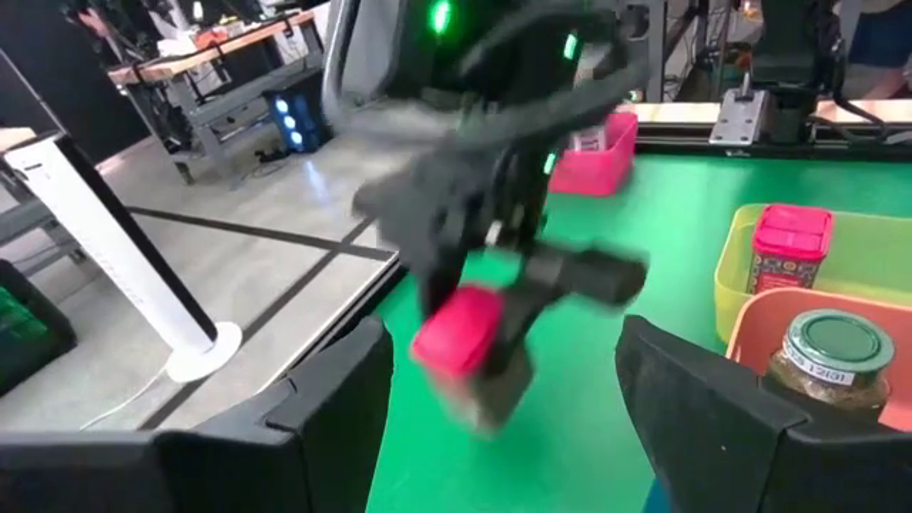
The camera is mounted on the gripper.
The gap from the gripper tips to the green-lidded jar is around 22.6 cm.
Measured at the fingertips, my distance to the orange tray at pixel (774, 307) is 30.4 cm.
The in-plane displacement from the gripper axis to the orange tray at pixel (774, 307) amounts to 21.3 cm right and 8.7 cm down.
